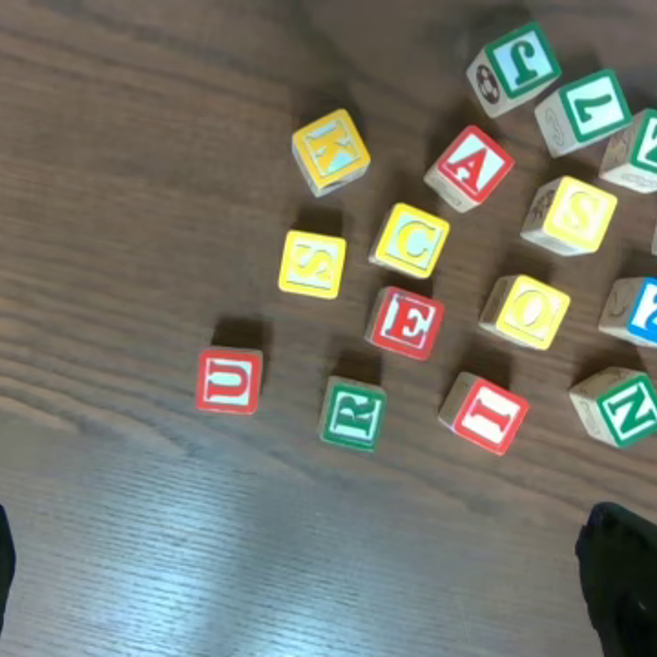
the yellow cube at (409, 243) lateral displacement relative to the gripper ... right: 59 mm
forward reach from the fingertips to the yellow cube at (409, 243) ... 212 mm
